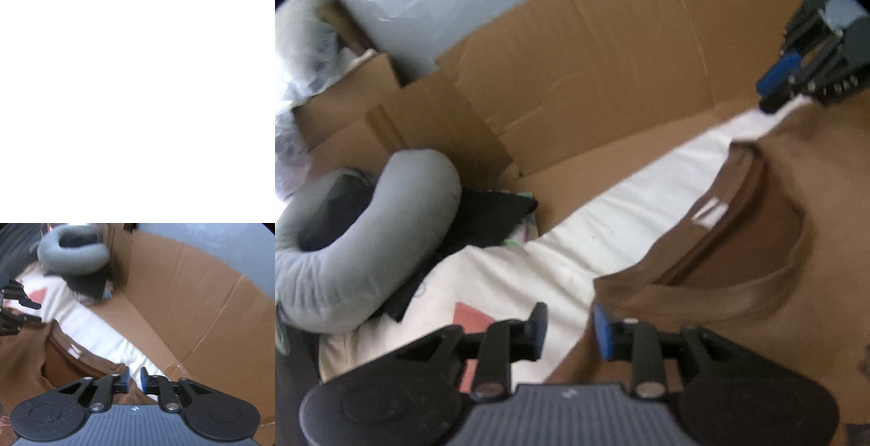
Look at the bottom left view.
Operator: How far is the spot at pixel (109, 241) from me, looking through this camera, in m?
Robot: About 0.336 m from the camera.
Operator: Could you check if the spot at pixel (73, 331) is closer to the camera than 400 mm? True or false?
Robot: True.
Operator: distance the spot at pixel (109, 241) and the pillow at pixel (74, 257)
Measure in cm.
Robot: About 15.2 cm, straight-line.
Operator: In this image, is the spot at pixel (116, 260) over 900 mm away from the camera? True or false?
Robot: False.
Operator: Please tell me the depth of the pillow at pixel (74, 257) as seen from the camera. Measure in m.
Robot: Depth: 0.271 m.
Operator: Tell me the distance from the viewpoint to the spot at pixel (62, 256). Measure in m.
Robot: About 0.255 m.
